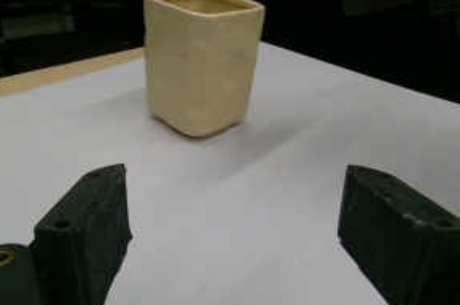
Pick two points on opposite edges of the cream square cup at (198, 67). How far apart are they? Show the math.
Real size ≈ 9.5 cm
Edge pixels: (147, 67), (253, 67)
Size in the image = 253 - 147 = 106 px
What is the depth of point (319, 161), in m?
0.313
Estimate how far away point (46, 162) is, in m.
0.276
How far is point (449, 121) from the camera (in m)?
0.405
